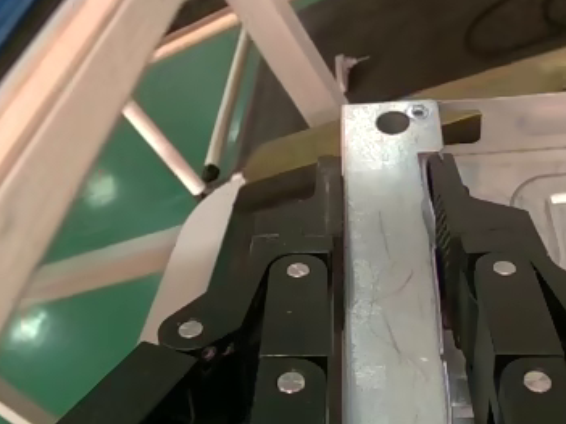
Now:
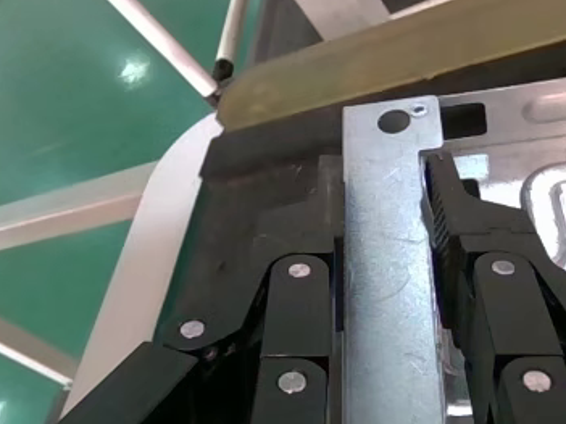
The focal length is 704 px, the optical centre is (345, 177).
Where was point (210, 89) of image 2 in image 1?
[199, 189]
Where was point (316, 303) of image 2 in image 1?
on the gripper
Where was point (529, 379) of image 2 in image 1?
on the gripper
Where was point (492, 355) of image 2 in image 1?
on the gripper
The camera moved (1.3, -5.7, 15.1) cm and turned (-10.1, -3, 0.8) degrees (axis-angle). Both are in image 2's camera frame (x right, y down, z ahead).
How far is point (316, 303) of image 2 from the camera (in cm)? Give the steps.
In image 1: it moves with the camera, so can't triangulate
Estimated depth ≈ 11.2 cm
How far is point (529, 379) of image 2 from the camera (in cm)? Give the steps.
In image 1: it moves with the camera, so can't triangulate
Estimated depth ≈ 9.3 cm
